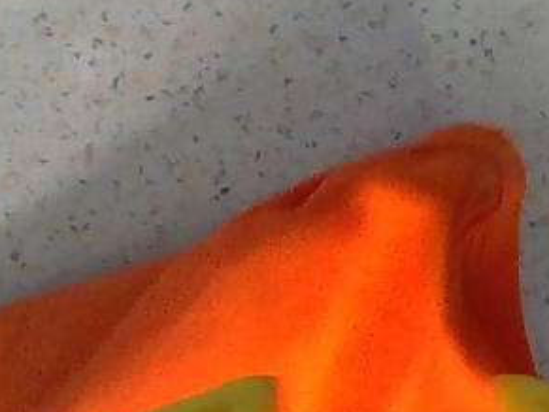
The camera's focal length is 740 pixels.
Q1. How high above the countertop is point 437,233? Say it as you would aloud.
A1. one inch

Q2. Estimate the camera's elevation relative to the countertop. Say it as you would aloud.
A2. eight inches

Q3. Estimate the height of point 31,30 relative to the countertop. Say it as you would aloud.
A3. zero inches

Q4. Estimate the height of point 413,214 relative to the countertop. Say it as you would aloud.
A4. one inch

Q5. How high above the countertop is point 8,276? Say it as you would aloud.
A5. zero inches

